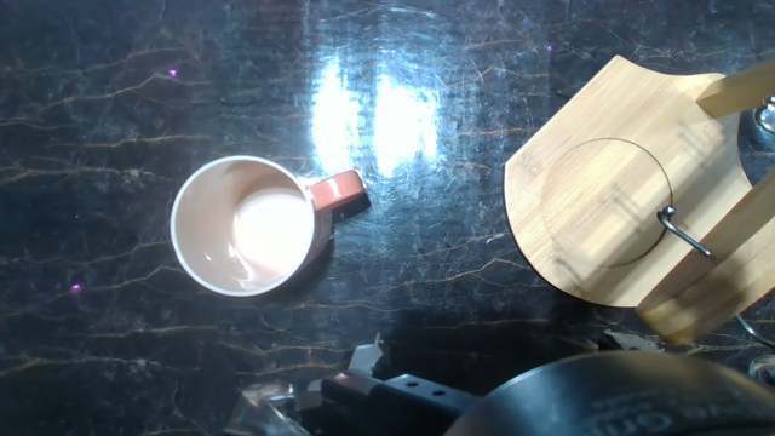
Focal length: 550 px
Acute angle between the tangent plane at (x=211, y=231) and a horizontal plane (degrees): 90
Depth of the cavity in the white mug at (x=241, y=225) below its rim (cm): 10.2
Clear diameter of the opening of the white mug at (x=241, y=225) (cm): 7.8
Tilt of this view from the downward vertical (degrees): 2
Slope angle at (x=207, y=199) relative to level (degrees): 88
